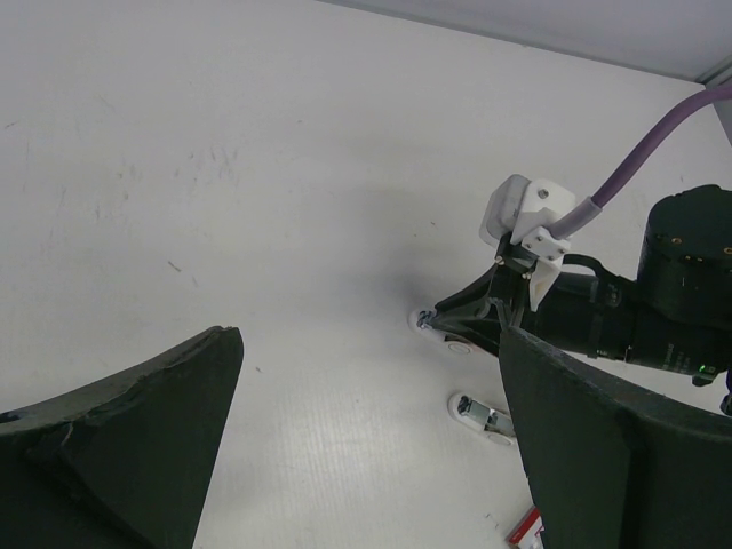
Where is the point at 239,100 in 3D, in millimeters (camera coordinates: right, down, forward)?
(-128, -180, 448)

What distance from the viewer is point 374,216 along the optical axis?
0.458 metres

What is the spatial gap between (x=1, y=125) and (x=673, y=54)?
2.958 ft

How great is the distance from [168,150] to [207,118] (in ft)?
0.172

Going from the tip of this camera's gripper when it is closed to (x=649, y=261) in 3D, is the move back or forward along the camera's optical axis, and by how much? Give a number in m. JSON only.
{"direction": "forward", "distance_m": 0.108}

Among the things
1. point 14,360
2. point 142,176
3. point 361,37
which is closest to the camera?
point 14,360

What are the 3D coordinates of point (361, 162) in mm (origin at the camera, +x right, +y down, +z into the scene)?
(-5, -123, 475)

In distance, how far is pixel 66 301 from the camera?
1.112 ft

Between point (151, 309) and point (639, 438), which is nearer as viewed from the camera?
point (639, 438)

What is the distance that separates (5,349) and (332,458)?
0.255m

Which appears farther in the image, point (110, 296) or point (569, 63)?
point (569, 63)

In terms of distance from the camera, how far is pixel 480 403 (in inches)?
16.63

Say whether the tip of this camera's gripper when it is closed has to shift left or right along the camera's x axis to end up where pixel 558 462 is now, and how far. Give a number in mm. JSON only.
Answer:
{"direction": "right", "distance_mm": 43}

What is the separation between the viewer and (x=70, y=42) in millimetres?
407

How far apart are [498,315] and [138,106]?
367 mm

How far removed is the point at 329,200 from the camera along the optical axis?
447mm

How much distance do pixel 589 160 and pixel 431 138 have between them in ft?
0.799

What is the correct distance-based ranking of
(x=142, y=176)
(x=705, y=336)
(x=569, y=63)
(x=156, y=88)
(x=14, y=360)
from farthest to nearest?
(x=569, y=63)
(x=156, y=88)
(x=142, y=176)
(x=14, y=360)
(x=705, y=336)

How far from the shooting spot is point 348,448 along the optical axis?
375 millimetres

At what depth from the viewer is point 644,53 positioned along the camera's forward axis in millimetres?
704

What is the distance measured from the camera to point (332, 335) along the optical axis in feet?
1.321

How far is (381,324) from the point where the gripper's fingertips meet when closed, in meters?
0.274

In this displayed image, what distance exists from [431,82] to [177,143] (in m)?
0.312

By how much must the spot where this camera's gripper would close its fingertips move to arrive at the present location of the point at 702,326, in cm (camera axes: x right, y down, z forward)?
(20.1, 1.0, 11.5)

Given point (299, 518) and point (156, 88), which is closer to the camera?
point (299, 518)

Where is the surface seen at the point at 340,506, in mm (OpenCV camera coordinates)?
(-21, 183, 359)

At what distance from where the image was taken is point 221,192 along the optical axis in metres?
0.410
